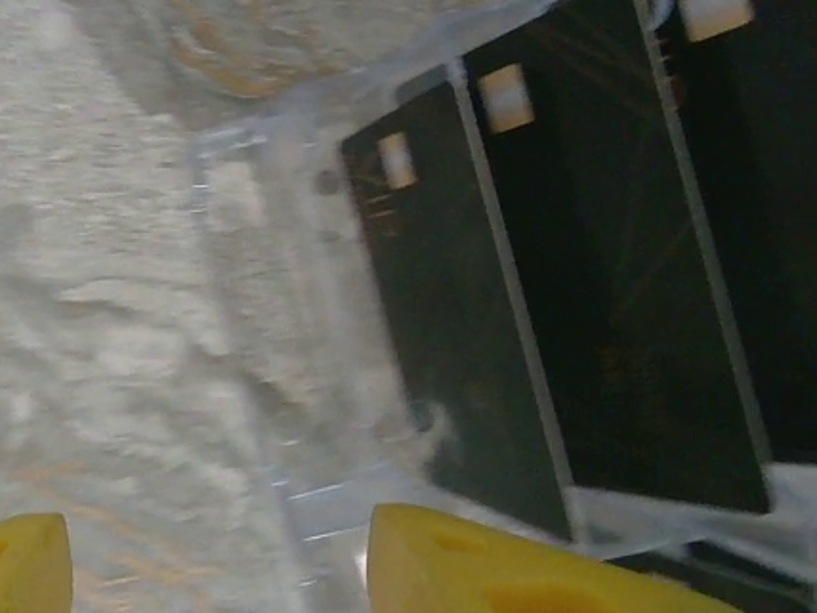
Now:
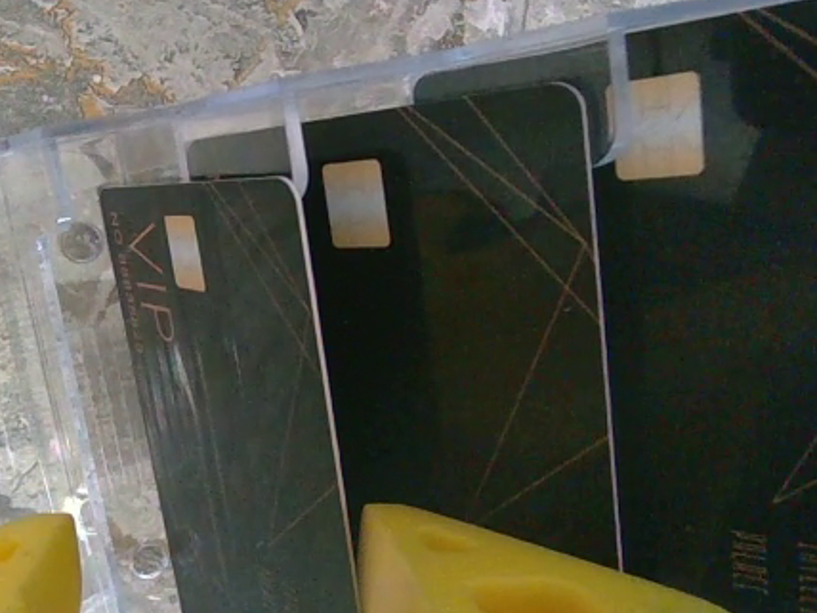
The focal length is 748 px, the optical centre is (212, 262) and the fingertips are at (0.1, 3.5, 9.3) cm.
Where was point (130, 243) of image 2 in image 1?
[359, 172]
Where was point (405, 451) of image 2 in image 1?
[567, 261]
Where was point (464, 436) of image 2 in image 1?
[599, 241]
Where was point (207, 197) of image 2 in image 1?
[407, 115]
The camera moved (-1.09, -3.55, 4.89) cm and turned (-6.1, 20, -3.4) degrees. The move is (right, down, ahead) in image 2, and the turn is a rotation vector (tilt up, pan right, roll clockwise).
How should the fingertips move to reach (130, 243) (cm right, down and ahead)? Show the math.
Same point in image 1: (359, 172)
Lens distortion: small
With the camera's turn undone = (359, 172) rotated by (6.1, -20, 3.4) degrees = (103, 91)
Disparity in y = 91 - 243 = -152 px
Pixels from centre = 91 - 262 = -171 px
Depth = (focal length * move down - pixels from centre * move ahead) / disparity = (748 * (-3.55) - (-171) * 4.89) / (-152) = (-2655.4 - (-836.19)) / (-152) = -1819.21 / (-152) = 12.0 cm
Right of the camera = (x - centre x) * depth / focal length = (130 - 212) * 12.0 / 748 = -1.3 cm
Down from the camera = (y - centre y) * depth / focal length = (243 - 262) * 12.0 / 748 = -0.3 cm
Offset = (right, down, depth) - fingertips = (-1.3, -0.3, 12.0) - (0.1, 3.5, 9.3) = (-1.4, -3.8, 2.7) cm
Between the fingers? no
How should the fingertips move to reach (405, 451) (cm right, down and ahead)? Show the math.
Same point in image 1: (567, 261)
Lens distortion: small
With the camera's turn undone = (567, 261) rotated by (6.1, -20, 3.4) degrees = (285, 196)
Disparity in y = 196 - 451 = -255 px
Pixels from centre = 196 - 262 = -66 px
Depth = (focal length * move down - pixels from centre * move ahead) / disparity = (748 * (-3.55) - (-66) * 4.89) / (-255) = (-2655.4 - (-322.74)) / (-255) = -2332.66 / (-255) = 9.1 cm
Right of the camera = (x - centre x) * depth / focal length = (405 - 212) * 9.1 / 748 = 2.3 cm
Down from the camera = (y - centre y) * depth / focal length = (451 - 262) * 9.1 / 748 = 2.3 cm
Offset = (right, down, depth) - fingertips = (2.3, 2.3, 9.1) - (0.1, 3.5, 9.3) = (2.2, -1.2, -0.2) cm
Between the fingers? maybe
